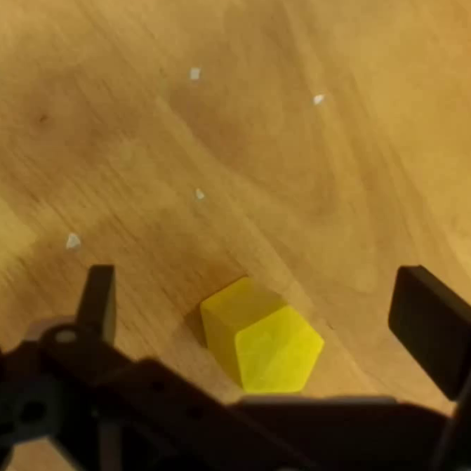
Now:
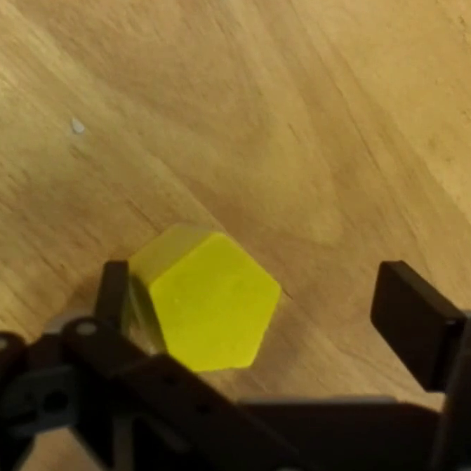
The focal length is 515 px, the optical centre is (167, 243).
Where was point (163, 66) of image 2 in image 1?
[265, 153]
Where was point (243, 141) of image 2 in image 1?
[315, 212]
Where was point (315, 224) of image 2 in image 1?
[358, 277]
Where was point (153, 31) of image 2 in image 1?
[262, 127]
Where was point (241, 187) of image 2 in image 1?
[308, 246]
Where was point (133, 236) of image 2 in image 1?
[226, 276]
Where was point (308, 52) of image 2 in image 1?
[372, 148]
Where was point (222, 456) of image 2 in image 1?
on the gripper
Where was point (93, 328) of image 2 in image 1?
on the gripper
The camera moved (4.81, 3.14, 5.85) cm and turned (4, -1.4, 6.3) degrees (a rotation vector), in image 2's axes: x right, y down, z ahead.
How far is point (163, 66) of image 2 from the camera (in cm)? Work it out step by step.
Same point in image 1: (265, 153)
Lens distortion: small
Corrected for the turn = (265, 153) rotated by (-4, 1.4, -6.3) degrees = (269, 178)
Shift in y = 178 - 66 = 112 px
Pixels from centre = 178 - 243 = -65 px
Depth = (focal length * move down - pixels from centre * move ahead) / shift = (515 * 3.14 - (-65) * 5.85) / 112 = (1617.1 - (-380.25)) / 112 = 1997.35 / 112 = 17.8 cm
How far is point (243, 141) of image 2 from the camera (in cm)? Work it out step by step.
Same point in image 1: (315, 212)
Lens distortion: small
Corrected for the turn = (315, 212) rotated by (-4, 1.4, -6.3) degrees = (326, 231)
Shift in y = 231 - 141 = 90 px
Pixels from centre = 231 - 243 = -12 px
Depth = (focal length * move down - pixels from centre * move ahead) / shift = (515 * 3.14 - (-12) * 5.85) / 90 = (1617.1 - (-70.2)) / 90 = 1687.3 / 90 = 18.7 cm
